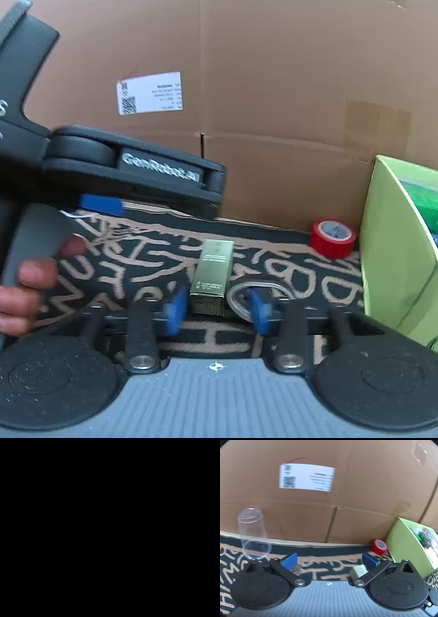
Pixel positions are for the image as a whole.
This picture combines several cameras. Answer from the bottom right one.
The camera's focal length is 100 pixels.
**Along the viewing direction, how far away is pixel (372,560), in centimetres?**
10

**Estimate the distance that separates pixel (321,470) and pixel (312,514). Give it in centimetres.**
8

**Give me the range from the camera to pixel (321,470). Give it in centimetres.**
13

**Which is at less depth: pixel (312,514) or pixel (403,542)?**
pixel (312,514)

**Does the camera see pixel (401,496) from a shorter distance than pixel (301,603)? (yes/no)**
no

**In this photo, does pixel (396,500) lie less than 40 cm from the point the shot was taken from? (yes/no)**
yes

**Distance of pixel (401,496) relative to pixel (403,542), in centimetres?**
12

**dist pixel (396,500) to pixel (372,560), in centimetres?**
19

